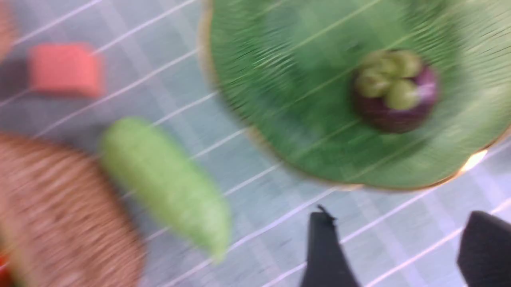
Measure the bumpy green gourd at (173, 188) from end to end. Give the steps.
Real span ≈ 12.5 cm
Opposite edges: (110, 127), (228, 241)
Span in pixels = sqrt((228 - 110)^2 + (241 - 127)^2) = 164 px
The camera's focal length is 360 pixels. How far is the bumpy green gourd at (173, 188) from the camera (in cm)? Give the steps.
Depth = focal length * real span / span in pixels = 360 * 12.5 / 164 = 27.4 cm
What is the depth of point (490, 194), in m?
0.305
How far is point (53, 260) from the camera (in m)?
0.185
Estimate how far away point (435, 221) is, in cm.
30.2
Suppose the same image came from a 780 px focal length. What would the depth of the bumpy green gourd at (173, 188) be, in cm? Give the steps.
Depth = focal length * real span / span in pixels = 780 * 12.5 / 164 = 59.5 cm
